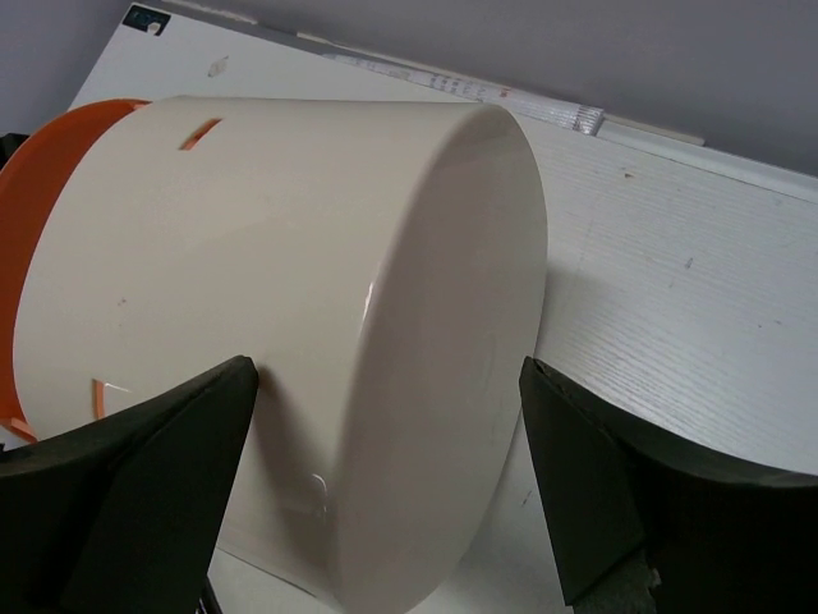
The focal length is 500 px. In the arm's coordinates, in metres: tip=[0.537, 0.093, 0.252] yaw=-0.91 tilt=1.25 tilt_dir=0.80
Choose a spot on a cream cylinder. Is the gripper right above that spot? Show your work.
Cream cylinder: pixel (320, 294)
Going straight down, the gripper lands at: (388, 370)
Offset right in the image ≈ -0.014 m
Offset up in the image ≈ 0.020 m
Image right, in the arm's axes = (cos(yaw), sin(yaw)) = (cos(-0.91), sin(-0.91)) = (0.614, -0.790)
Image up, in the arm's axes = (-sin(yaw), cos(yaw)) = (0.790, 0.614)
Move = offset right × image right + offset up × image up = -0.014 × (0.614, -0.790) + 0.020 × (0.790, 0.614) = (0.007, 0.023) m
Target = tip + move = (0.537, 0.093) + (0.007, 0.023) = (0.544, 0.116) m
Distance to move = √(0.007² + 0.023²) = 0.024 m
Lined up (within 0.02 m)? 0.024 ≥ 0.02, so no
